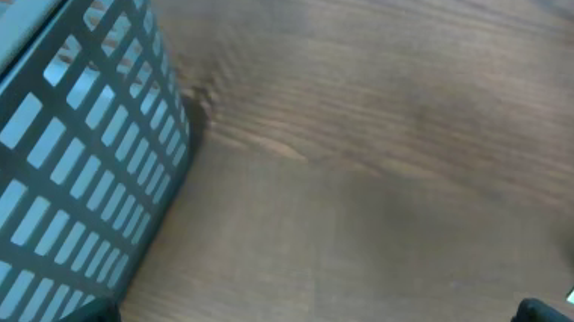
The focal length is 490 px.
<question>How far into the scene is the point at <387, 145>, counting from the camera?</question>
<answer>0.468 metres</answer>
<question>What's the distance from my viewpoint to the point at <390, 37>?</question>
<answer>0.524 metres</answer>
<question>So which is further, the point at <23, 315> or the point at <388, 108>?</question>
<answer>the point at <388, 108></answer>
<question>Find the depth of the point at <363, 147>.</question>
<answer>0.470 metres</answer>
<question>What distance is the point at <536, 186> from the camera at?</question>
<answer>0.432 metres</answer>
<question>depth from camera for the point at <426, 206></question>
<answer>0.437 metres</answer>
